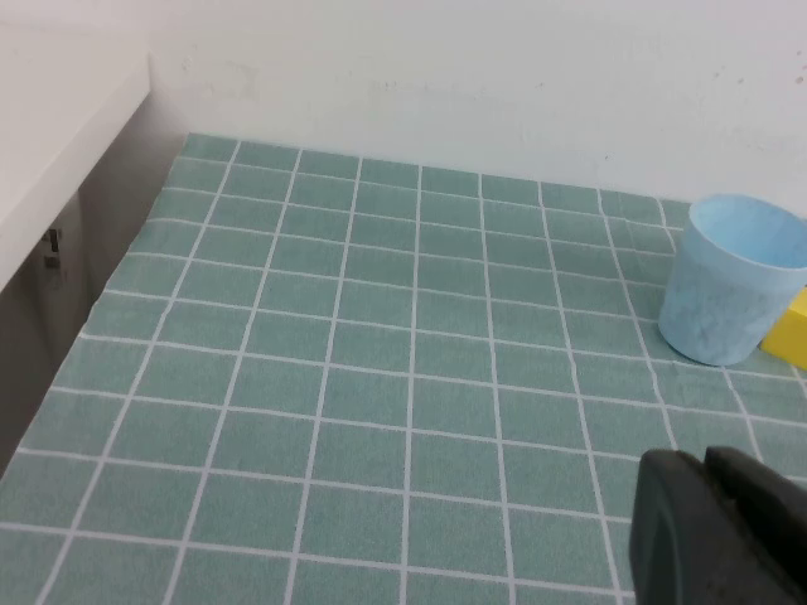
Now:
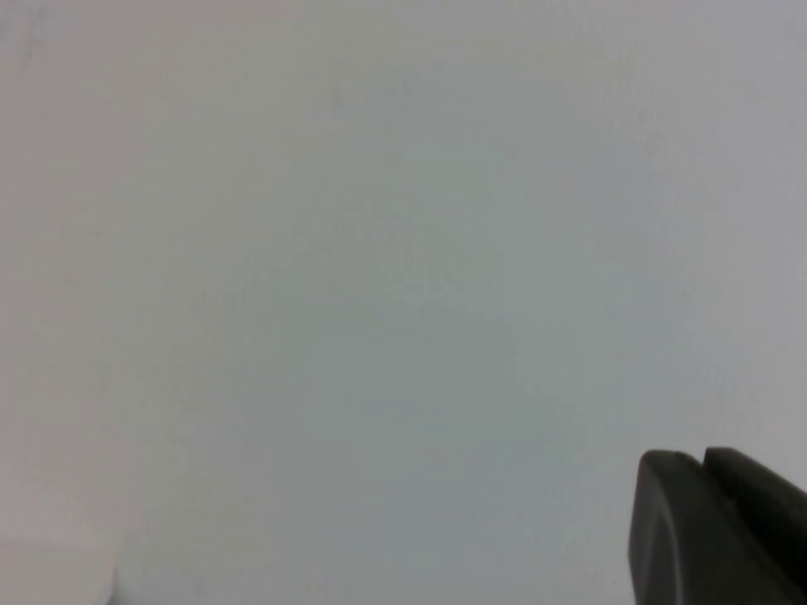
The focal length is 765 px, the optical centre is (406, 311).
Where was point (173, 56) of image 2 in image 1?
out of view
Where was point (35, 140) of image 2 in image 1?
out of view
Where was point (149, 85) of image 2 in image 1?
out of view
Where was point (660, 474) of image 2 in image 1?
on the gripper
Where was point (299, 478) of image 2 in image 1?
out of view
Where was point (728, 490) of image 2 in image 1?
on the gripper
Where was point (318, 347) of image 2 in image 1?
out of view
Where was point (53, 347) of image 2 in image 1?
out of view
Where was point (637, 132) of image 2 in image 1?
out of view
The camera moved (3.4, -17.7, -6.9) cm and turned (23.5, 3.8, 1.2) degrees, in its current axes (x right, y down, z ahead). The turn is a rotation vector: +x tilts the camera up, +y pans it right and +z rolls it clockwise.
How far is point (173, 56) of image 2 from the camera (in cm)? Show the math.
Match in image 1: out of view, so can't triangulate
Depth by eye ≈ 57.6 cm
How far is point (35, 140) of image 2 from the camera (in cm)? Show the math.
Match in image 1: out of view, so can't triangulate
Depth by eye ≈ 58.9 cm
